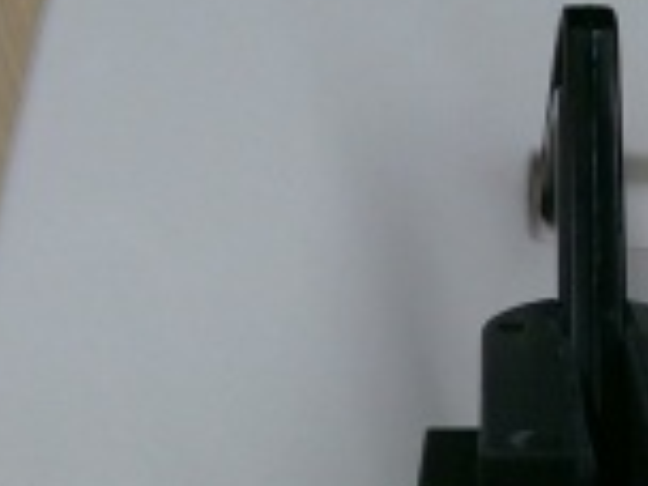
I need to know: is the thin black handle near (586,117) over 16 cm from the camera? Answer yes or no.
No
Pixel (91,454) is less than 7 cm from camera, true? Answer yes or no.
No
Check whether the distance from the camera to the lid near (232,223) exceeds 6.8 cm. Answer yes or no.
Yes
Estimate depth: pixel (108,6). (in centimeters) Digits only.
17.0
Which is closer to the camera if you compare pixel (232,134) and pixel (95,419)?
pixel (95,419)
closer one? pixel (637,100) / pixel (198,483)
pixel (198,483)
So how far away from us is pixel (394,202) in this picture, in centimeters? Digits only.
15.3
